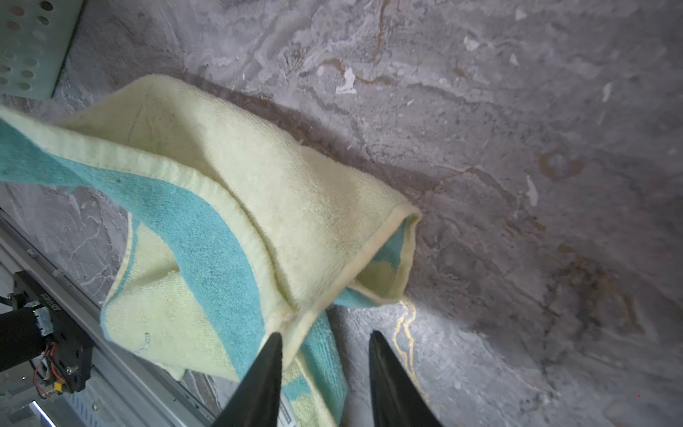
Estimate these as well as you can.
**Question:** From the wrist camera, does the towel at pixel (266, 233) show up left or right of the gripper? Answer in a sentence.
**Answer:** In the photo, the towel at pixel (266, 233) is found to the left of the gripper.

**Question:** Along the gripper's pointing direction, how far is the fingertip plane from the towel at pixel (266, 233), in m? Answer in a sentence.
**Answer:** To be level with the towel at pixel (266, 233), the gripper must still advance 0.047 m.

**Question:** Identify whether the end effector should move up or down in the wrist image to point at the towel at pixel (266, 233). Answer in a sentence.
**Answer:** In the wrist camera image, pointing straight at the towel at pixel (266, 233) requires the gripper to move up.

